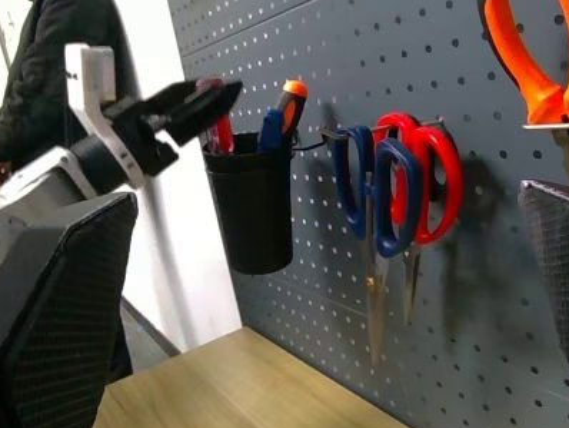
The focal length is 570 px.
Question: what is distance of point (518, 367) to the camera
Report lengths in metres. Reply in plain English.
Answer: In this image, the depth of point (518, 367) is roughly 0.406 m.

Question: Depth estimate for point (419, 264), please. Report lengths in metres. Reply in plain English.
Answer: The image puts point (419, 264) at a depth of 0.443 m.

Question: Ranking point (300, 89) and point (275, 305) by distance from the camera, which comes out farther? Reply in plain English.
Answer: When point (300, 89) and point (275, 305) are compared by camera distance, the farther is point (275, 305).

